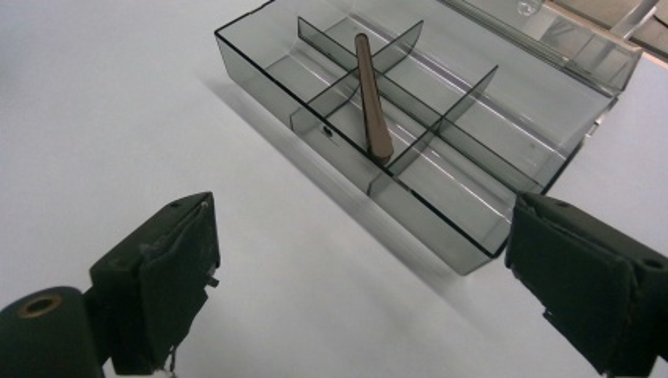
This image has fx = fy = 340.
quick q: the spot at <281, 328> under 27 centimetres from the cam? True or false? -> true
Check the photo: how much farther is the spot at <566, 51> than the brown stick at <372, 95>? Roughly is fine. Don't use digits. -> six centimetres
How far away from the viewer does the spot at <199, 177> sit? Roughly is fine. Don't use digits. -> twenty centimetres
the camera and the spot at <519, 323> more than 26 centimetres apart? True or false? -> false
